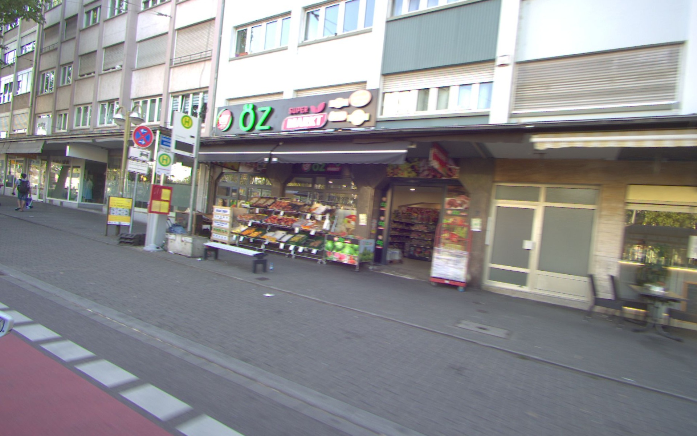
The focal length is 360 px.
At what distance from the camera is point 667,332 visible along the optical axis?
655cm

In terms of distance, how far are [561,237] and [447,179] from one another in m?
2.99

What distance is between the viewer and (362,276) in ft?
30.4

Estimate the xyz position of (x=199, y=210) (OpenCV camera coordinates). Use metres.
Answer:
(-6.24, -0.69, 14.80)

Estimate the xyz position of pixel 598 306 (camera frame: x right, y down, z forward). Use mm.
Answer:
(4700, 1431, 6777)

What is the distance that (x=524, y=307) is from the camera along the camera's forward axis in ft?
24.3

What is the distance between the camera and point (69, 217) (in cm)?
1640

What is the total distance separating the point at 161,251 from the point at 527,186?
964 cm

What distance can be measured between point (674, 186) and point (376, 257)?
7.06 metres

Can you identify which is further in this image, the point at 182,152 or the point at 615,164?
the point at 182,152

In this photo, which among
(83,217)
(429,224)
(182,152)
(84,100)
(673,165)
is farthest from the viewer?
(84,100)

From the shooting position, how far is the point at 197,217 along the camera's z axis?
1309 cm

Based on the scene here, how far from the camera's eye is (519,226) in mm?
8828

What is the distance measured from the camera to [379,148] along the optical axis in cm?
816

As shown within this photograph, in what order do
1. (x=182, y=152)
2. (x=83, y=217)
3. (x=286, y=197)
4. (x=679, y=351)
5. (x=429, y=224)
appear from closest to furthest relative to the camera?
(x=679, y=351), (x=182, y=152), (x=286, y=197), (x=429, y=224), (x=83, y=217)

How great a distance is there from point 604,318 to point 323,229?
694cm

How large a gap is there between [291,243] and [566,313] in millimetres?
7174

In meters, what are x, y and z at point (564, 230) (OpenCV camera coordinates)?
(4.98, 0.06, 8.30)

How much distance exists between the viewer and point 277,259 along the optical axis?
10484 mm

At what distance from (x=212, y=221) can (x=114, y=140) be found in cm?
517

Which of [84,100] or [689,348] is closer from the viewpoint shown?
[689,348]

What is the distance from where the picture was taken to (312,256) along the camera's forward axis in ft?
38.2
